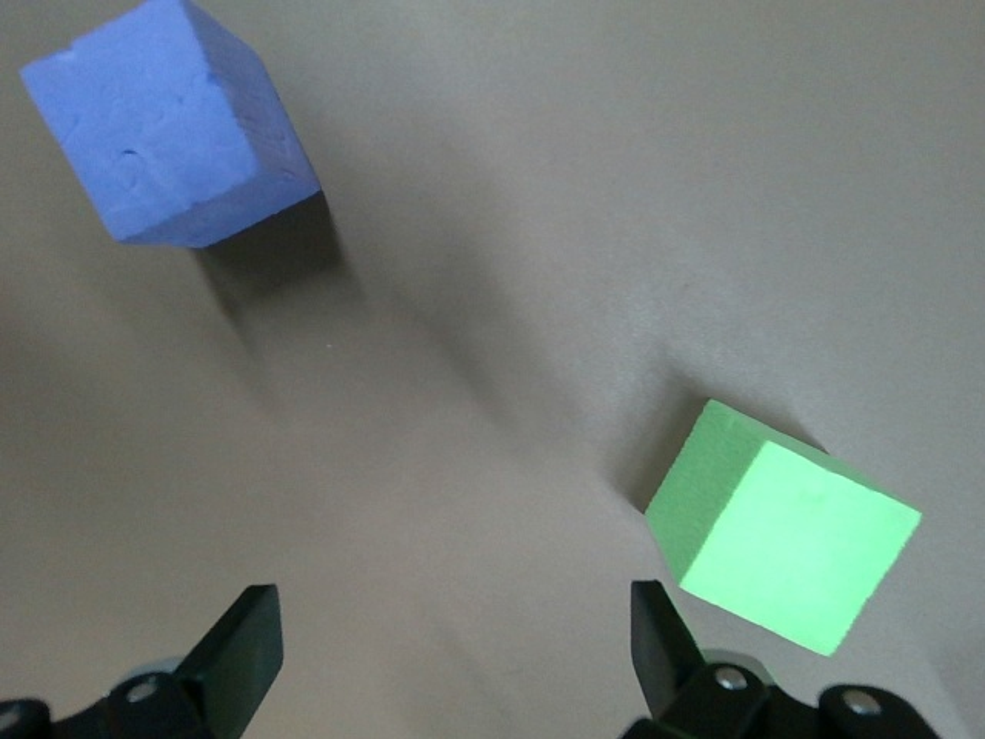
<question>the move, not forward, that aims the claw at the purple block located at column 162, row 108?</question>
<answer>97 mm left, then 141 mm up</answer>
<question>How far from the camera would you say the purple block located at column 162, row 108 is?</question>
<answer>191 mm</answer>
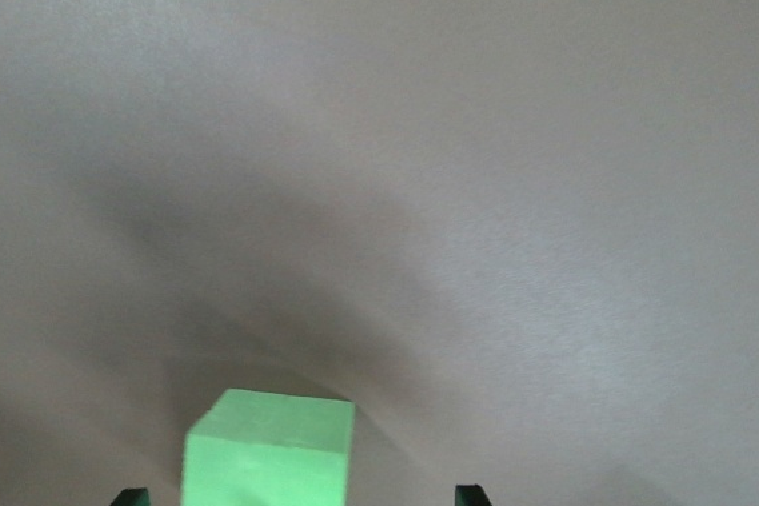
<question>the move, not forward, that aims the claw at the green block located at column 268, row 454?</question>
<answer>13 mm left, then 4 mm up</answer>
<question>How far from the camera would you say the green block is?</question>
<answer>182 mm</answer>
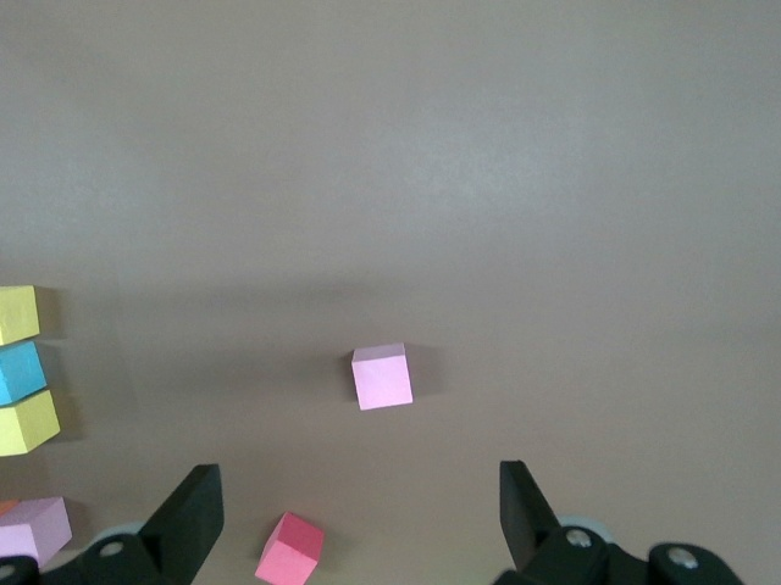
<question>How far from the camera would you say the pink block located at column 381, row 371 is?</question>
<answer>548 mm</answer>
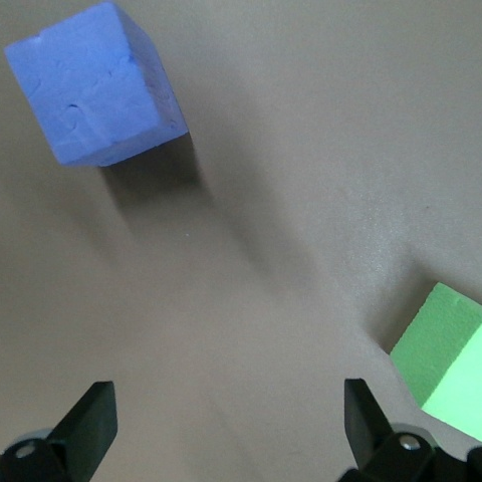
<question>How far from the camera would you say the purple block located at column 91, row 79 is?</question>
<answer>186 mm</answer>
